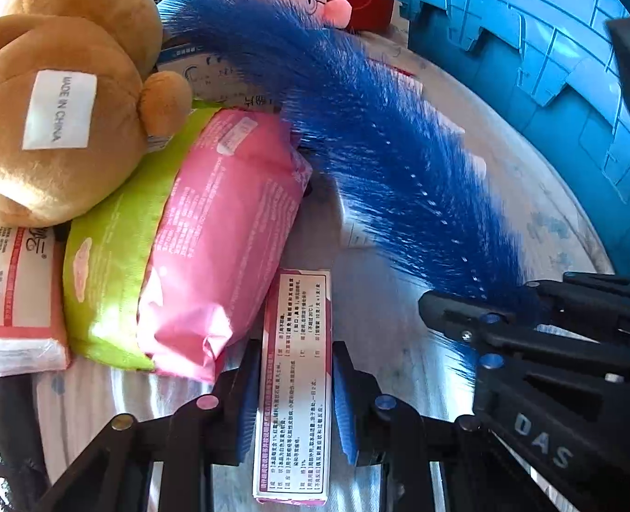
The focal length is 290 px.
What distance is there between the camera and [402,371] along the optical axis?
140mm

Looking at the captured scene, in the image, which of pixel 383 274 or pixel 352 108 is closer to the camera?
pixel 352 108

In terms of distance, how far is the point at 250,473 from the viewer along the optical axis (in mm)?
103

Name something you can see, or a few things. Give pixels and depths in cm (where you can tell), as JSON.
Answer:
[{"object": "blue crate", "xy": [549, 56]}, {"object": "pink packet", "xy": [220, 246]}, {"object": "cluttered table", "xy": [392, 315], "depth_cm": 15.7}]

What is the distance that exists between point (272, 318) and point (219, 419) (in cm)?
5.1

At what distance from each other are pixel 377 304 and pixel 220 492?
133 mm

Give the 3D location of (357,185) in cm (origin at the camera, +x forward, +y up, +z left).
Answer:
(14.8, 3.8, -2.3)

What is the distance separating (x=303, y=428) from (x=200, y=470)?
4.7 centimetres

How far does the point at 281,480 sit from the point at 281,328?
0.06 metres

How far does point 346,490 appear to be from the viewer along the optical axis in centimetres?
10.4

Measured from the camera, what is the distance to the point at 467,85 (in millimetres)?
300

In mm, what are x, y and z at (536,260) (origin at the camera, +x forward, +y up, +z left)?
(195, 1, -196)

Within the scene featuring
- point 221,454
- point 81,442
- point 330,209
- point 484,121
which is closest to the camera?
point 221,454

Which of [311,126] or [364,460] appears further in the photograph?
[311,126]

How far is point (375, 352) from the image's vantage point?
144mm

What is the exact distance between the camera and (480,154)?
25.6cm

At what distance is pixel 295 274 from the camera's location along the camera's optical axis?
13.3 centimetres

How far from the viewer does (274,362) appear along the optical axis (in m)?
0.10
